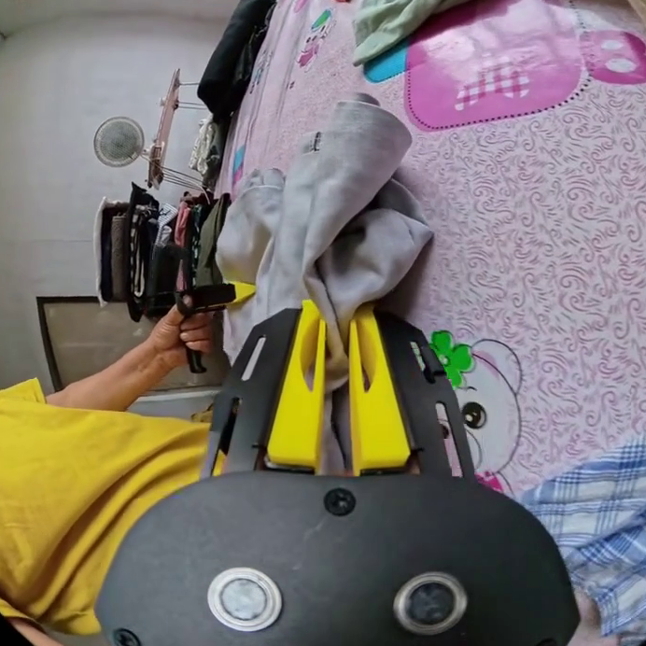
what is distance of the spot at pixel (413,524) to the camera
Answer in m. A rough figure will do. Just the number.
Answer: 0.04
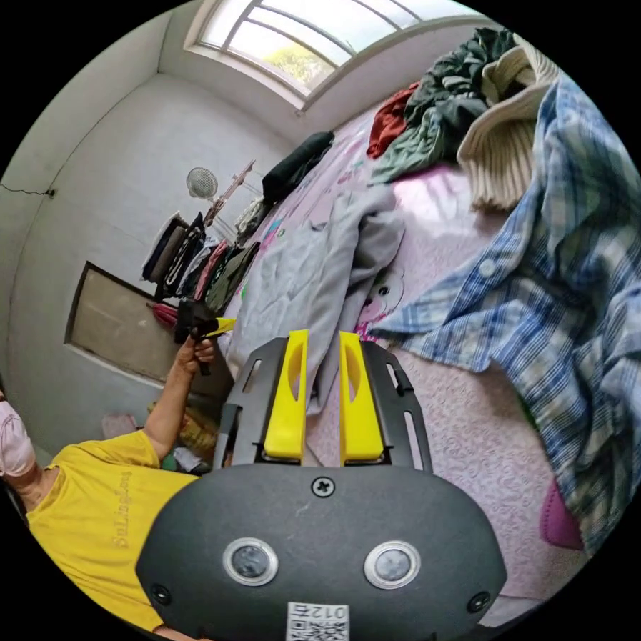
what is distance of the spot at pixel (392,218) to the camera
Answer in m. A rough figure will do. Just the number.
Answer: 0.22
